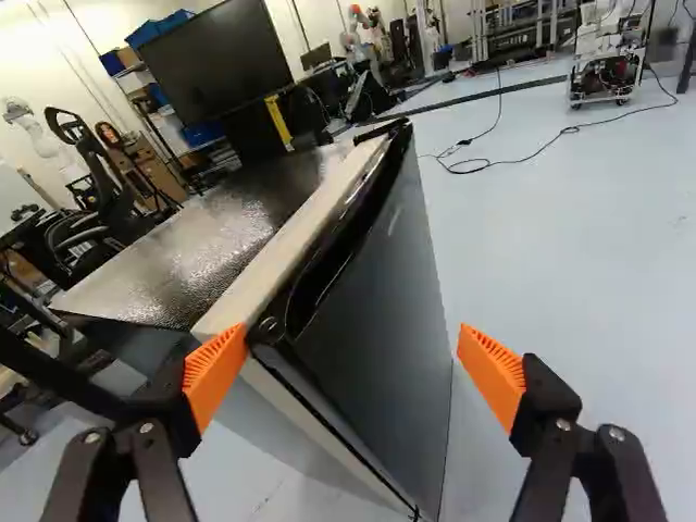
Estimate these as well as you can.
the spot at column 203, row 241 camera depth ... 32.6 cm
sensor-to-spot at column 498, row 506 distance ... 60.0 cm
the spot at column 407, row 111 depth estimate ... 491.9 cm
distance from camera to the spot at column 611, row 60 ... 218.5 cm
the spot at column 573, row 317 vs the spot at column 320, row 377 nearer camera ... the spot at column 320, row 377
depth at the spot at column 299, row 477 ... 76.6 cm
